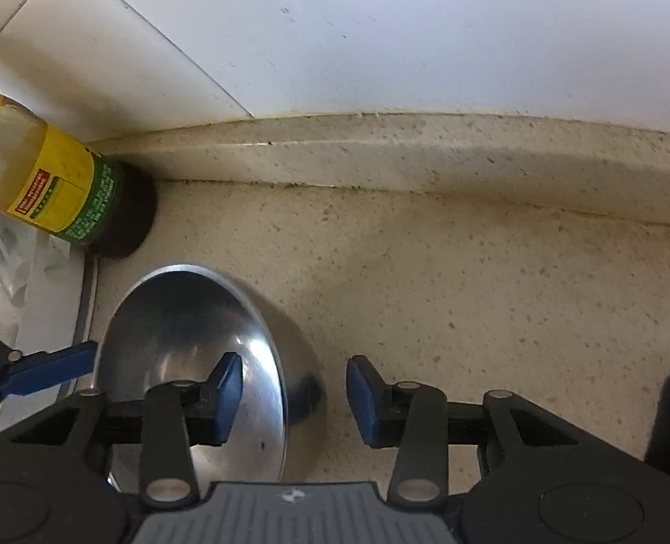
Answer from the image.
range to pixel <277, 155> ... 20.1cm
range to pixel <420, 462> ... 6.6cm
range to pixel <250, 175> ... 23.4cm
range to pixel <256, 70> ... 15.7cm
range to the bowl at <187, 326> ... 17.4cm
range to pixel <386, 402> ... 10.3cm
